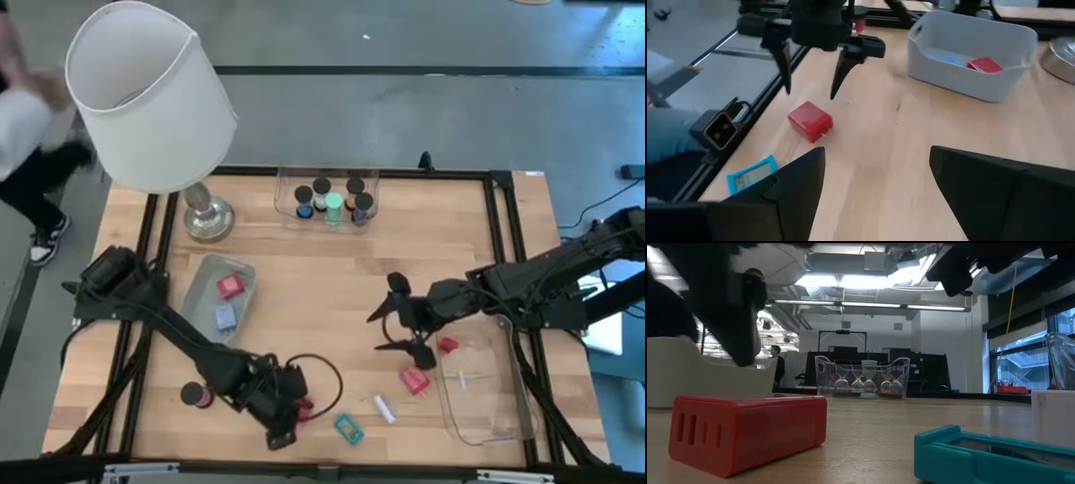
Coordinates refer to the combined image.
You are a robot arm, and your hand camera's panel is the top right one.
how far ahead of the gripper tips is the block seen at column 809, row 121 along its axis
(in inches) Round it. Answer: It's 8 inches.
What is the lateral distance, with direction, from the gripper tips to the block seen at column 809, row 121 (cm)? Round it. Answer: Best guess: 9 centimetres left.
